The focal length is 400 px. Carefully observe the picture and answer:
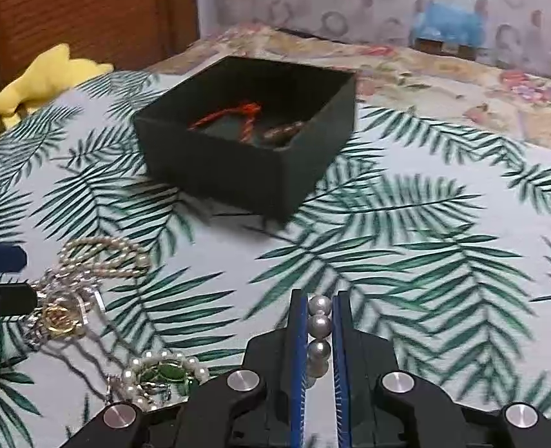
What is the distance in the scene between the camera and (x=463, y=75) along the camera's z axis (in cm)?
115.9

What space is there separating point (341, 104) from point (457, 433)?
251 mm

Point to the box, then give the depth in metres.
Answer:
(258,165), 0.233 metres

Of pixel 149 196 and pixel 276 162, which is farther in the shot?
pixel 149 196

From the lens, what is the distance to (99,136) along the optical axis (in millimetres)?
369

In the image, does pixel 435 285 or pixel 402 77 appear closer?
pixel 435 285

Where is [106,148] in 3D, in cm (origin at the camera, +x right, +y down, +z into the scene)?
(-16.2, -6.9, 34.9)

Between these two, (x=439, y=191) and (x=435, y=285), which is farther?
(x=439, y=191)

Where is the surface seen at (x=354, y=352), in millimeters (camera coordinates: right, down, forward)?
(19, 31, 91)

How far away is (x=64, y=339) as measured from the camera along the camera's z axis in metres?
0.201

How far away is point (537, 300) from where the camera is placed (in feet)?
0.629

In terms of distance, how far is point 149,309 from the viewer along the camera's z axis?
0.215 m

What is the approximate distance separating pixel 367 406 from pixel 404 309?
136 mm

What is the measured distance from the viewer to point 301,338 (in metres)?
0.099

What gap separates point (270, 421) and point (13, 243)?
0.914 feet

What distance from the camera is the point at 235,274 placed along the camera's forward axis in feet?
0.757

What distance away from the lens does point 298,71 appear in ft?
1.034

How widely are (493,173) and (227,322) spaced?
9.12 inches
